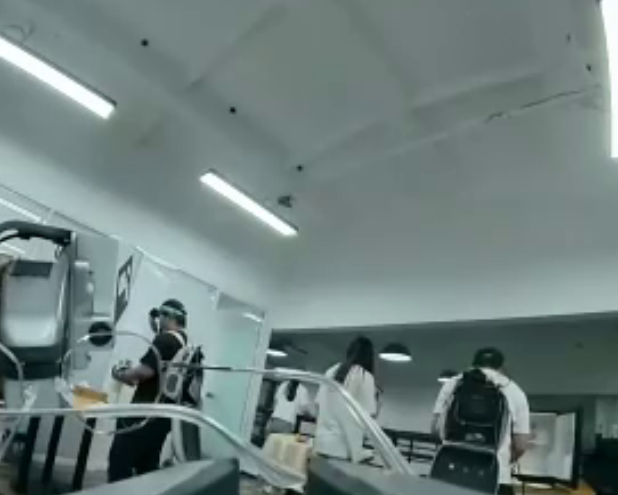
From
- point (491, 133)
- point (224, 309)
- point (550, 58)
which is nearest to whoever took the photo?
point (550, 58)

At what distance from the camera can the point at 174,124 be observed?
363.8 centimetres

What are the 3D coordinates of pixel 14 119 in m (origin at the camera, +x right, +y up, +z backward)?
(-3.025, 1.461, -2.838)

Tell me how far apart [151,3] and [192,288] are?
3166 mm

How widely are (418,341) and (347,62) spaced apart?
12.793 feet

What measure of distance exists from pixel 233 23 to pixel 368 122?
1557mm

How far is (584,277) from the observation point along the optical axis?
271.7cm

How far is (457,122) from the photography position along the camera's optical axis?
10.558 feet

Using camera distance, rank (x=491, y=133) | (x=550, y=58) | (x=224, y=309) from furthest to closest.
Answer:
1. (x=224, y=309)
2. (x=491, y=133)
3. (x=550, y=58)

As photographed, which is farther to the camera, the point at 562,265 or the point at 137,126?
the point at 137,126

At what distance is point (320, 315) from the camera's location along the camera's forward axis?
4.494 meters

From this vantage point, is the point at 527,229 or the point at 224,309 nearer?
the point at 527,229

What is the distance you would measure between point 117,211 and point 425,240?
3.572 metres

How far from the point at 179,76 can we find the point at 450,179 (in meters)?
3.039

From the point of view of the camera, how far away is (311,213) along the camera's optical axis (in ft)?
15.917

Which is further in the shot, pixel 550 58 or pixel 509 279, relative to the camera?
pixel 509 279

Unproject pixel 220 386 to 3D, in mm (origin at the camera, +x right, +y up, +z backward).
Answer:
(-1194, -1879, -4312)

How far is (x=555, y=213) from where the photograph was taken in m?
3.114

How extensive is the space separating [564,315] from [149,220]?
4479 mm

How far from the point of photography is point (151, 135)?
380.5 cm

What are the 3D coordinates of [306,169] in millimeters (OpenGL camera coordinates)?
(-21, 931, -4137)

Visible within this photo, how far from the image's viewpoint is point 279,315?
5.000 m

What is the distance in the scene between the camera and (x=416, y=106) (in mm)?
3180
